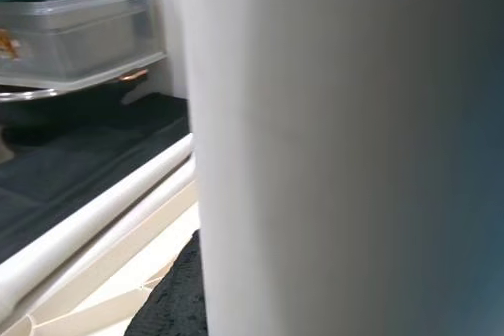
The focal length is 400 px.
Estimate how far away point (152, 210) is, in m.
0.47
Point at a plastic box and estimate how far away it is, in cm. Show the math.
Pixel: (48, 42)
Opposite edges: (53, 0), (61, 87)
Span in the image = √((61 − 53)² + (87 − 0)²) = 87 px
Actual span ≈ 13.3 cm
Distance = focal length × actual span ÷ span in the image = 400 × 13.3 ÷ 87 = 61.1 cm
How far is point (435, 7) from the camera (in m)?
0.04
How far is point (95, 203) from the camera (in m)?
0.43
